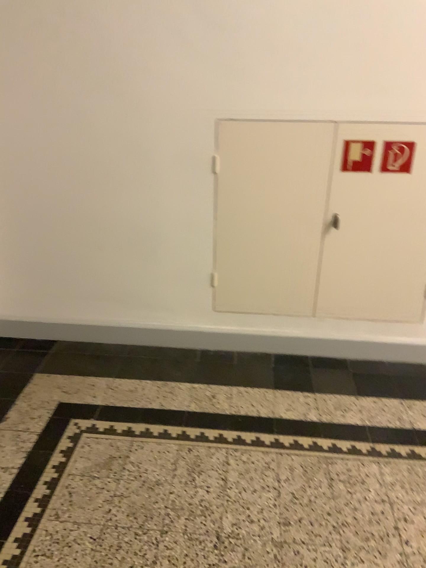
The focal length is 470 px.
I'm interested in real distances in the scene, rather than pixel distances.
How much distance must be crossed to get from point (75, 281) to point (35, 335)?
0.42 m

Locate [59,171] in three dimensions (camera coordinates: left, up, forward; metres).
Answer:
(0.76, 0.54, 2.38)

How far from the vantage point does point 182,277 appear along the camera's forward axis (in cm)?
252

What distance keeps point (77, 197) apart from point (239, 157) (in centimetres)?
85

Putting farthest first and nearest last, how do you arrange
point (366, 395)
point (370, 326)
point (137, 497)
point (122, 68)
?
point (370, 326), point (366, 395), point (122, 68), point (137, 497)

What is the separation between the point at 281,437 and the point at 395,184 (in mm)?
1245

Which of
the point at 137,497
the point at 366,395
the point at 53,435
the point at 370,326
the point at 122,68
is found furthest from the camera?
the point at 370,326

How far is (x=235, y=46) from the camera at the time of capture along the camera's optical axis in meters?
2.05

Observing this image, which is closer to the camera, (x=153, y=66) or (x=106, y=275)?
(x=153, y=66)

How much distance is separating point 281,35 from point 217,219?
0.86m

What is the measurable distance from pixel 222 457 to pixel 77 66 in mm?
1831

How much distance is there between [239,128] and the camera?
7.15 ft

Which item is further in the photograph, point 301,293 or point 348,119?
point 301,293

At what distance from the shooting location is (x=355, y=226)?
7.48ft

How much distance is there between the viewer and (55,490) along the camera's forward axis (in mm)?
1751

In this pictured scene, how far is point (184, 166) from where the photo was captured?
2.29m

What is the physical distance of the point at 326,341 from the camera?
2535mm

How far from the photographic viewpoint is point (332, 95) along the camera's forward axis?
2.07 metres

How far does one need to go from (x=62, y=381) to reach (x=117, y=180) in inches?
40.9

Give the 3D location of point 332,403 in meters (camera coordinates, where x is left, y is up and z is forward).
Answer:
(-0.57, -0.60, 2.25)

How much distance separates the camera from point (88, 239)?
8.23 ft

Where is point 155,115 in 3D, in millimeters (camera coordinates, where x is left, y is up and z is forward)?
(264, 755, 2205)

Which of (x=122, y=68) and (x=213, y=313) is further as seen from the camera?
(x=213, y=313)
